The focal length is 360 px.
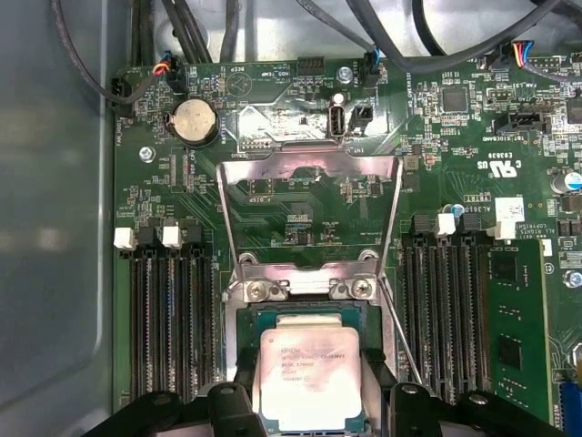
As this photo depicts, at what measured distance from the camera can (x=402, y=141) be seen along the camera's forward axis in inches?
6.64

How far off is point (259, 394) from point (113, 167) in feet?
0.404

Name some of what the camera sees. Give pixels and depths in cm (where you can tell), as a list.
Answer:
- thin wire locking lever [401,336]
- cpu cover [299,166]: 16.3 cm
- coin battery [194,117]: 16.5 cm

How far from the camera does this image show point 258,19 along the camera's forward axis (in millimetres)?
189

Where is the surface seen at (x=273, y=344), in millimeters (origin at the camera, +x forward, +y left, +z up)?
(154, 7, -52)

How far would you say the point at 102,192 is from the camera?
0.536 feet

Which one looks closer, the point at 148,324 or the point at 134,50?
the point at 148,324

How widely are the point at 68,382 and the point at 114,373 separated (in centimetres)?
2.7

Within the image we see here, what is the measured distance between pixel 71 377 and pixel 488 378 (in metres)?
0.171

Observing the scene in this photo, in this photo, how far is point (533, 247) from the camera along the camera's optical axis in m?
0.133

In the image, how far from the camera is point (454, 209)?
158mm

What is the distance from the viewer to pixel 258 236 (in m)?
0.166

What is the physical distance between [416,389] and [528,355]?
57 millimetres

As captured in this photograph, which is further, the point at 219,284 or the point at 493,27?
the point at 493,27

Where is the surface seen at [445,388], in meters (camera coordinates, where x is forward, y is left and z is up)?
(0.158, -0.069, -0.073)

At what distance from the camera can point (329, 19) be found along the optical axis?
0.596 ft

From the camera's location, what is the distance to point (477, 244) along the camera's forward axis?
0.157m
